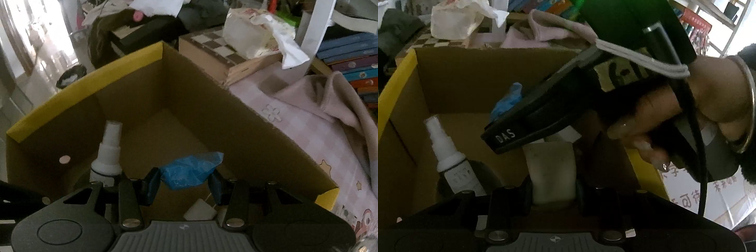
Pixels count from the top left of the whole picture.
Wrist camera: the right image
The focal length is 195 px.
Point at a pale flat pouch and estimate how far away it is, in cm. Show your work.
Pixel: (551, 172)
Edge pixels: (546, 141), (557, 201)
Span in the image = sqrt((557 - 546)^2 + (201 - 141)^2) = 61 px
Physical span ≈ 3.7 cm
Distance = focal length * physical span / span in the image = 195 * 3.7 / 61 = 11.8 cm
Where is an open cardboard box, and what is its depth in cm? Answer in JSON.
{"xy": [400, 118], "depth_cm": 16.1}
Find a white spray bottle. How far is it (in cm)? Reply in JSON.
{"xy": [451, 158], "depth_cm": 16.0}
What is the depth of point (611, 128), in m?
0.115
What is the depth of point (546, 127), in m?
0.098
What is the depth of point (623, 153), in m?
0.172
